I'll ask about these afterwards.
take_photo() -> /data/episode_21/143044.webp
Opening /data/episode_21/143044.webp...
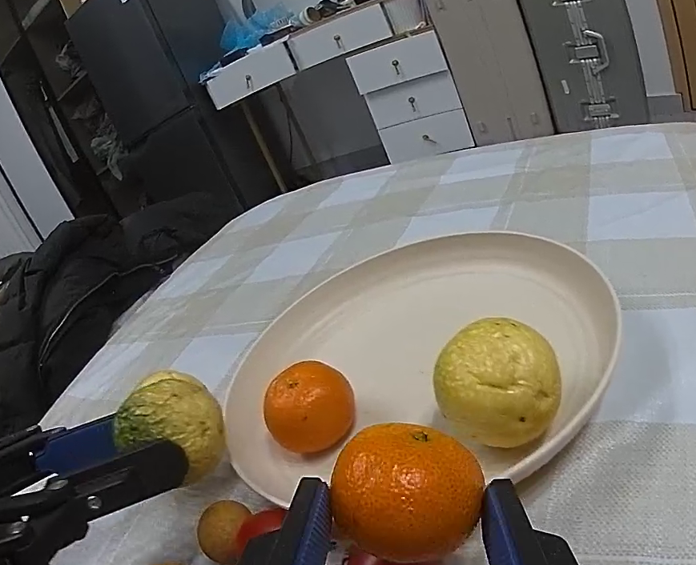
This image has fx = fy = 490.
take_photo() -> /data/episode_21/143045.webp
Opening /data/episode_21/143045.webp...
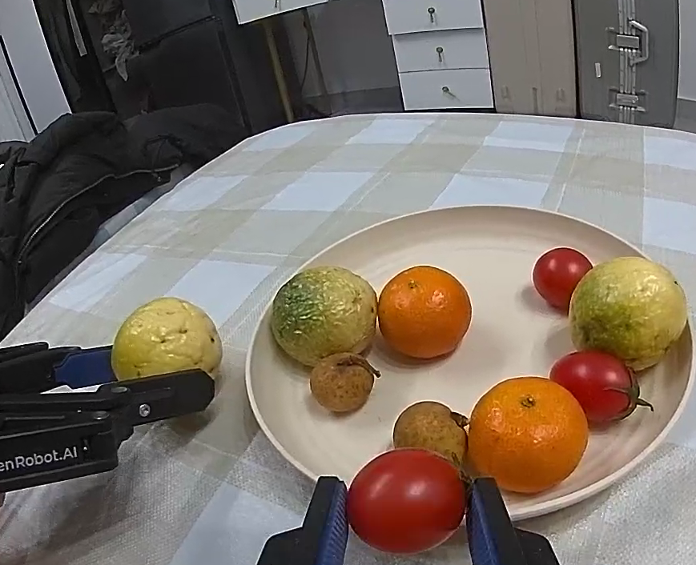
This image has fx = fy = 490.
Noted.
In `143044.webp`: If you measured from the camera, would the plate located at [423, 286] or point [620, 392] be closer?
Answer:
Point [620, 392]
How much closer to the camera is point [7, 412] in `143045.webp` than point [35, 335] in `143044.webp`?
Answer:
61.1 cm
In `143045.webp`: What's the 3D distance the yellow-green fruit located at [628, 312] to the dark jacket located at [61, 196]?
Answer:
~86.9 cm
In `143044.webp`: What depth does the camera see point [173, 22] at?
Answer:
~228.7 cm
